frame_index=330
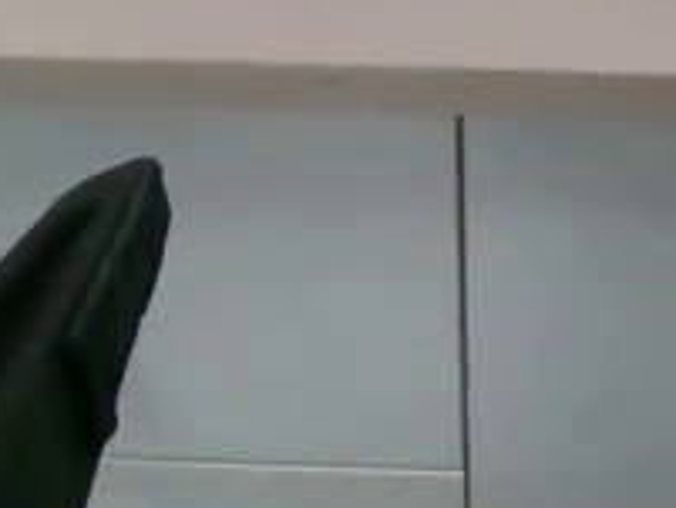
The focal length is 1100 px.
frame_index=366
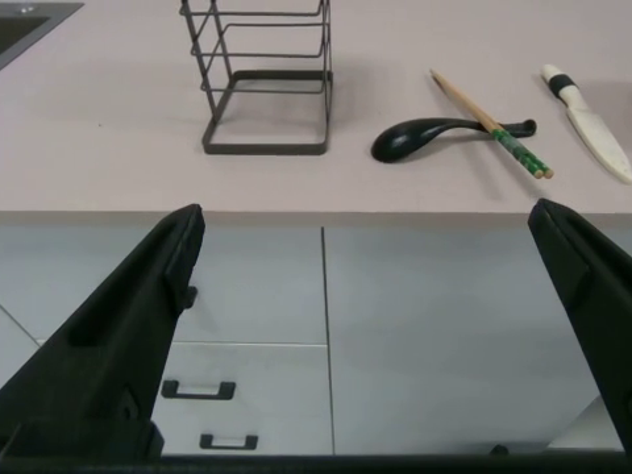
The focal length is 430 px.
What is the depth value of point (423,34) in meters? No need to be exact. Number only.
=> 0.60
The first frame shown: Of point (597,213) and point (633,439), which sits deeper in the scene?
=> point (633,439)
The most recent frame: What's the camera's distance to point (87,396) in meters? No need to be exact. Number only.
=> 0.07
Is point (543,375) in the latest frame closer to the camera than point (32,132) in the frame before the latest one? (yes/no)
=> no
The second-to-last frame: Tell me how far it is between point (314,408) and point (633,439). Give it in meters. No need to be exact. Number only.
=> 0.13
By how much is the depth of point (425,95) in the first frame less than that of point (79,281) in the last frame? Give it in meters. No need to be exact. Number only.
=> 0.14
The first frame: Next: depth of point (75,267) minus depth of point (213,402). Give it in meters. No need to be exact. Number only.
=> -0.35
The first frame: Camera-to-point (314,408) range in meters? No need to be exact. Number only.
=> 0.46
